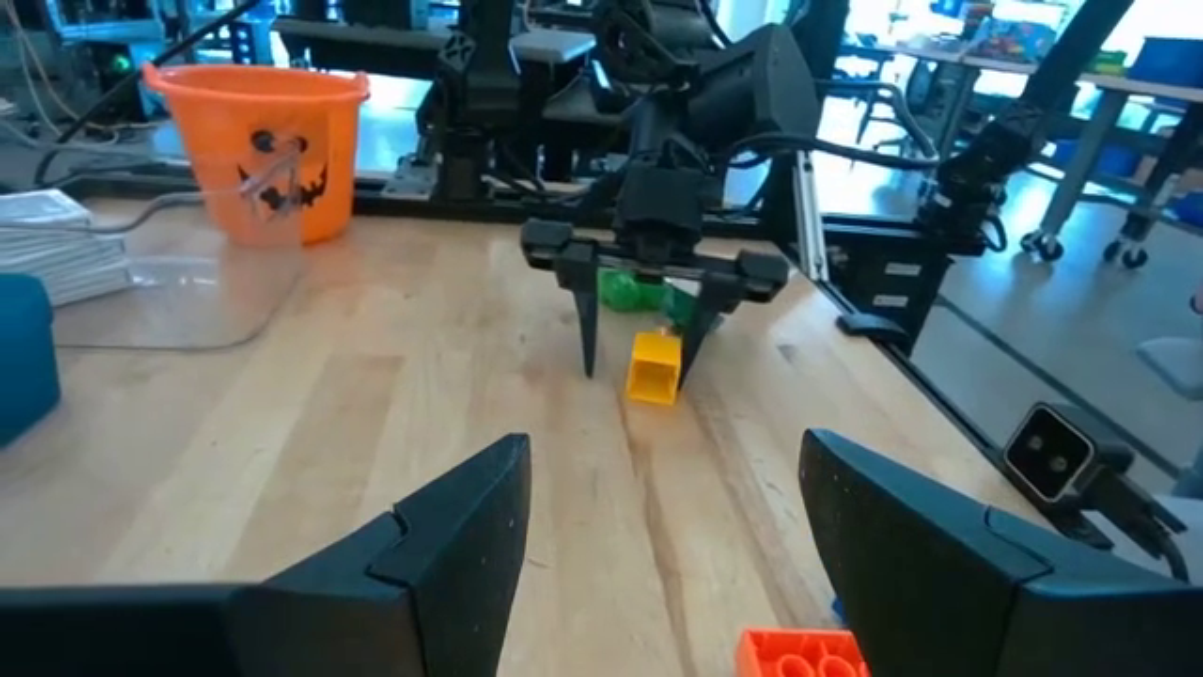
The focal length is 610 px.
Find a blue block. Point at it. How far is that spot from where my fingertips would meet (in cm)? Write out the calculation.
Where the fingertips would meet: at (663, 451), depth: about 11.0 cm
Blue block: at (31, 393), depth: about 30.0 cm
Forward = object depth - fingertip depth = 30.0 - 11.0 = 19.0 cm
Right of the fingertips: about -29.6 cm
Down from the fingertips: about 0.5 cm
Straight-line distance = sqrt(forward^2 + right^2 + down^2) = sqrt(19.0^2 + (-29.6)^2 + 0.5^2) = 35.2 cm
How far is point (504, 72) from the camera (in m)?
0.604
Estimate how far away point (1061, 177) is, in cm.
348.3
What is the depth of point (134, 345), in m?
0.384
